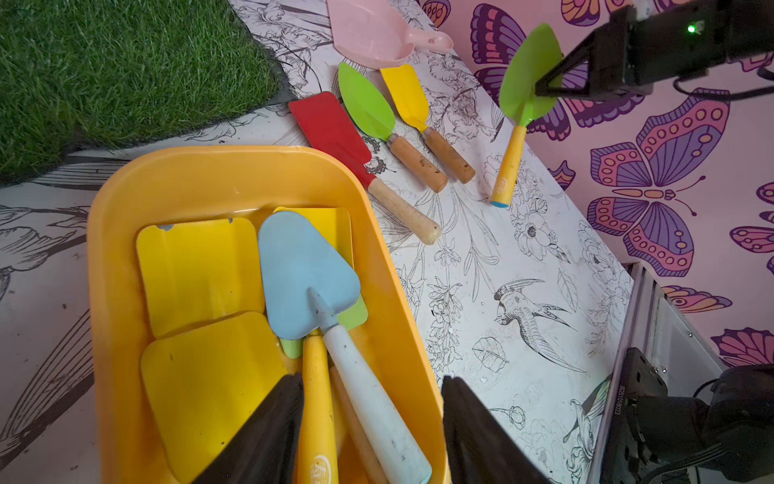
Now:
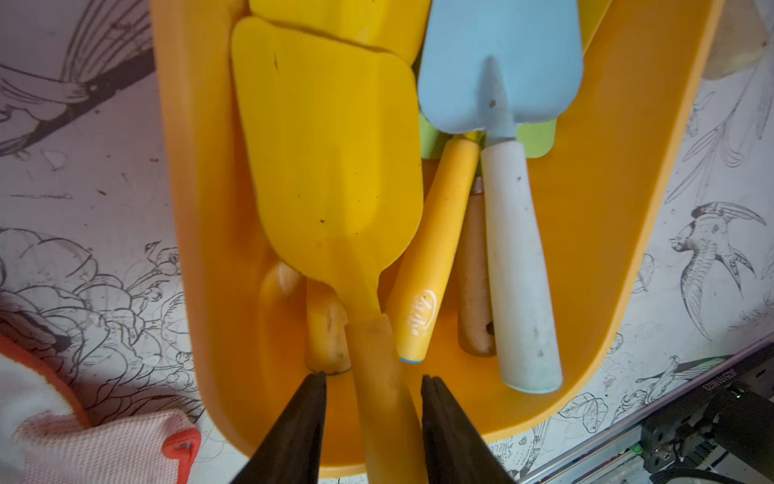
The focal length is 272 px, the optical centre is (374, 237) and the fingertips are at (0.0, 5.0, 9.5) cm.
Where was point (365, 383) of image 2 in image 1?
out of view
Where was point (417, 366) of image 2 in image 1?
out of view
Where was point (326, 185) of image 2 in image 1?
[217, 415]
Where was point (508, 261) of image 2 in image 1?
[359, 402]
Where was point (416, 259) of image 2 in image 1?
[305, 434]
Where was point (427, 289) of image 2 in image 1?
[317, 455]
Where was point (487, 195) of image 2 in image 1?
[335, 364]
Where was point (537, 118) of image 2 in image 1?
[347, 305]
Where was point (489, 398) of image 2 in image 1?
out of view
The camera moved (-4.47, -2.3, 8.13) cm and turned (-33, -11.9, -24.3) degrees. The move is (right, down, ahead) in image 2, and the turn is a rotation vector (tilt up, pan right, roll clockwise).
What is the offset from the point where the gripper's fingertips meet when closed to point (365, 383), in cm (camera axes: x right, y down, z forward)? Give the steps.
Match in image 1: out of view, so can't triangulate
Estimated depth: about 8.2 cm
Right of the camera: about -0.3 cm
Down from the camera: about 4.1 cm
From the fingertips = (right, down, depth) - fingertips = (-0.3, 4.1, 8.2) - (0.0, 5.0, 9.5) = (-0.3, -0.9, -1.3) cm
Between the fingers? maybe
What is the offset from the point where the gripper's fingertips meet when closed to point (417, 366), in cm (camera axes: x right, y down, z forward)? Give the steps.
Match in image 1: out of view, so can't triangulate
Estimated depth: about 13.6 cm
Right of the camera: about 2.1 cm
Down from the camera: about 6.1 cm
From the fingertips = (right, down, depth) - fingertips = (2.1, 6.1, 13.6) - (0.0, 5.0, 9.5) = (2.1, 1.1, 4.1) cm
Between the fingers? no
